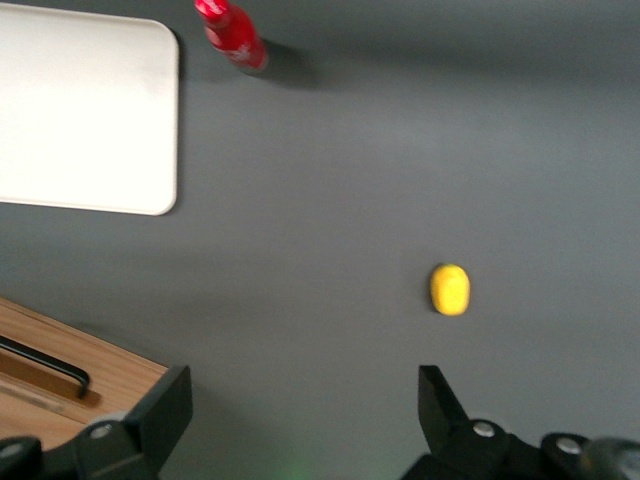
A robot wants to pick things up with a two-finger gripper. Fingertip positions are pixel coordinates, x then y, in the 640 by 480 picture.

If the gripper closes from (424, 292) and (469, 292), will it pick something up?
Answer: Yes

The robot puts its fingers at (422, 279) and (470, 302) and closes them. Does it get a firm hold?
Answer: Yes

